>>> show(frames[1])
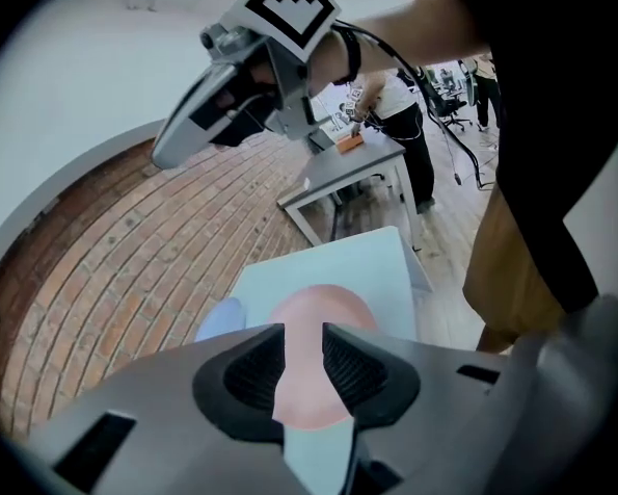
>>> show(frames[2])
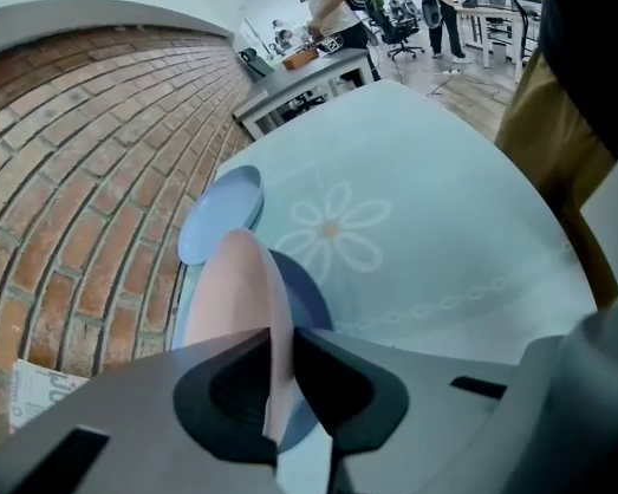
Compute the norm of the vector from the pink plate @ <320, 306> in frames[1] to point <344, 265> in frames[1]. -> about 4.6 inches
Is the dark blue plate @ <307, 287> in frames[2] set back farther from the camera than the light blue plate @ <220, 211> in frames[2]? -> no
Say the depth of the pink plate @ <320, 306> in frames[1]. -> about 12.4 inches
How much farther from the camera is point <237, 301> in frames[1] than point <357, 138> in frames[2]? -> 6.2 inches
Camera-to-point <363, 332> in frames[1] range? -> about 3.4 inches
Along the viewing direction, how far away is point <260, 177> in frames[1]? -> about 39.0 inches
